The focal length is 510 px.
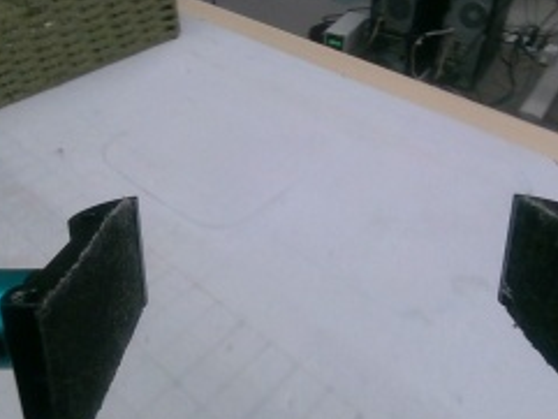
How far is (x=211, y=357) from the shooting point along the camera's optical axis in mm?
258

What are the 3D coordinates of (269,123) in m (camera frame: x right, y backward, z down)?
(-0.008, -0.417, -0.071)

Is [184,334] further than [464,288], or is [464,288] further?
[464,288]

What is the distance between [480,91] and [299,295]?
1.685 meters

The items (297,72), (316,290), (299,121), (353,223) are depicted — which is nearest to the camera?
(316,290)

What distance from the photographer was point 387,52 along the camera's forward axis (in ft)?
5.607

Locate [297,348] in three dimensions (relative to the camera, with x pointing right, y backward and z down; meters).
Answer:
(0.010, -0.263, 0.072)

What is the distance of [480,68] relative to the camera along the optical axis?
1716 mm

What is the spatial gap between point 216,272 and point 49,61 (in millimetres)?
278

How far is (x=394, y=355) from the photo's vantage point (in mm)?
261

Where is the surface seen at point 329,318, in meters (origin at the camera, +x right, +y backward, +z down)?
(0.028, -0.278, 0.060)

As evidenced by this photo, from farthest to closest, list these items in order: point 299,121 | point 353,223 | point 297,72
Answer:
1. point 297,72
2. point 299,121
3. point 353,223

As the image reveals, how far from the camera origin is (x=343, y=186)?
0.359 m

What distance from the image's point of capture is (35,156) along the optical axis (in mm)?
382

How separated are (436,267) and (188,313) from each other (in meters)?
0.149

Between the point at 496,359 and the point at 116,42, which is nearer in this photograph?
the point at 496,359

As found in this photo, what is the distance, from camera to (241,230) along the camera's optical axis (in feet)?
1.071

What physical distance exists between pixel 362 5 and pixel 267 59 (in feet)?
6.700

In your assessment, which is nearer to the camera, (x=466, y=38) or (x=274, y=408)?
(x=274, y=408)

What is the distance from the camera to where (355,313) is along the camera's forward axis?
28.0 centimetres

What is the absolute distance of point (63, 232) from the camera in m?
0.322

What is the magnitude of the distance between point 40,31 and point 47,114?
0.073 meters

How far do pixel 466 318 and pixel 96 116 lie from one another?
0.326m
